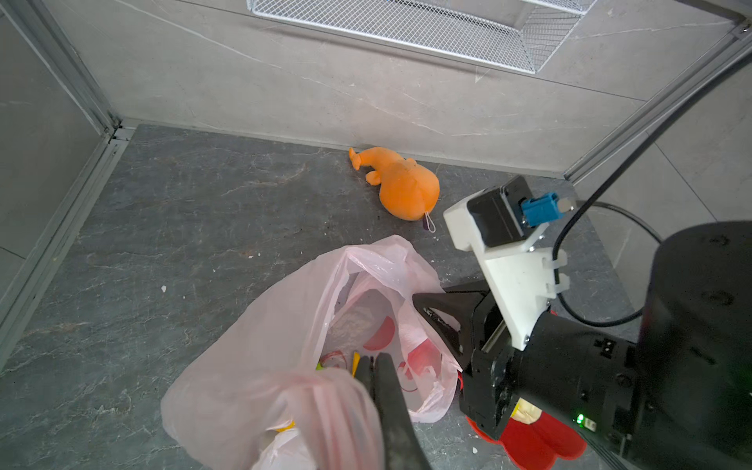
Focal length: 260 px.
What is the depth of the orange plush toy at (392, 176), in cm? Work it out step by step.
Physical size ≈ 10.1 cm
Endpoints: (382, 203), (401, 156)
Apparent size = sqrt((401 - 382)^2 + (203 - 156)^2) = 51 px
Distance = focal length * physical size / apparent size = 260 * 10.1 / 51 = 51.5 cm
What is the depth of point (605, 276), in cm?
62.8
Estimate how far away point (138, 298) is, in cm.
40.1
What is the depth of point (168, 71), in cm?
49.3
